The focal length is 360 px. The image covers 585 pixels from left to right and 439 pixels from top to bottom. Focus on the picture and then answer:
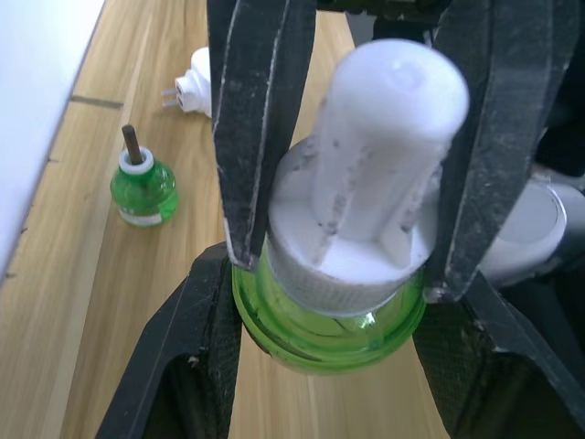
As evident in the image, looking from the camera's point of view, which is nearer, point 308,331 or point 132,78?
point 308,331

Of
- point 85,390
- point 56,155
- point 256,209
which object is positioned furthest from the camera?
point 56,155

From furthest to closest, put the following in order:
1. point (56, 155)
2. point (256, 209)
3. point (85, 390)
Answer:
point (56, 155), point (85, 390), point (256, 209)

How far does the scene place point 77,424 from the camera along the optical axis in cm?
19.8

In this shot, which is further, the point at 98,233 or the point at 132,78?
the point at 132,78

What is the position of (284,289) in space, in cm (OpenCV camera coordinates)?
(-0.1, 1.4, 6.9)

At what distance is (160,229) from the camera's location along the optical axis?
26.5 centimetres

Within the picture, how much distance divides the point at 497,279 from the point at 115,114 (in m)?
0.39

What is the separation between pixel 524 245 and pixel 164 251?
0.31m

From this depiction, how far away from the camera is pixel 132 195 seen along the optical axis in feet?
0.76

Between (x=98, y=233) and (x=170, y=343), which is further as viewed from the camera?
(x=98, y=233)

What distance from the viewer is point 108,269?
245mm

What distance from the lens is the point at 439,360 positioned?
0.07m

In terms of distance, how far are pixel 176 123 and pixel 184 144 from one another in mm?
26

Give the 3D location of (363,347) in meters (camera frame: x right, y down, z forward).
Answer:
(0.014, 0.025, 0.069)

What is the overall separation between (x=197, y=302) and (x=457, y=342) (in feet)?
0.16

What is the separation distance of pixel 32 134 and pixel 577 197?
0.46 metres

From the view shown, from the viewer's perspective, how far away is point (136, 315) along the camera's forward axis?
230mm

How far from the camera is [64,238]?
25.3 cm

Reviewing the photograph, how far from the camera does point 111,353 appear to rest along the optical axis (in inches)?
8.55

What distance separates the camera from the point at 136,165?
21.7 cm

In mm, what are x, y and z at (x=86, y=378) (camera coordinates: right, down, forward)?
(-121, 95, 210)
